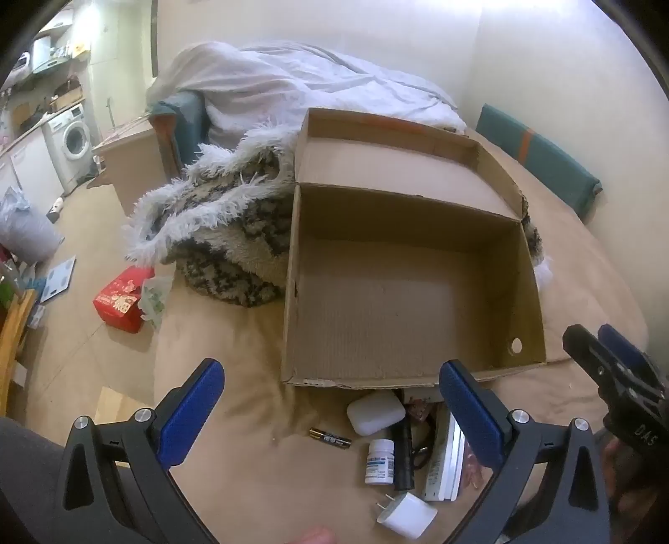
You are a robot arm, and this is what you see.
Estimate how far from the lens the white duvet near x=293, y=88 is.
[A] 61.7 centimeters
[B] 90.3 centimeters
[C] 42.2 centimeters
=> [C] 42.2 centimeters
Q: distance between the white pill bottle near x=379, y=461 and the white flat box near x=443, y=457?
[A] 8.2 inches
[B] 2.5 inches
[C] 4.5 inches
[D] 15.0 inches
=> [B] 2.5 inches
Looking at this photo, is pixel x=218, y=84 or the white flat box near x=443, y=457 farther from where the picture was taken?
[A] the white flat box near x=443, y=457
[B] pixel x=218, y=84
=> [B] pixel x=218, y=84
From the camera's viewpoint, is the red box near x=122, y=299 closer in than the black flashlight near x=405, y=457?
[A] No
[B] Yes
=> [A] No
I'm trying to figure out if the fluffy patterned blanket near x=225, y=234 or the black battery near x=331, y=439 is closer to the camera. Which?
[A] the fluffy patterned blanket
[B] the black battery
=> [B] the black battery
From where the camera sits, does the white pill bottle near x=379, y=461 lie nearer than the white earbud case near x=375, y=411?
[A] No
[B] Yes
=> [B] Yes
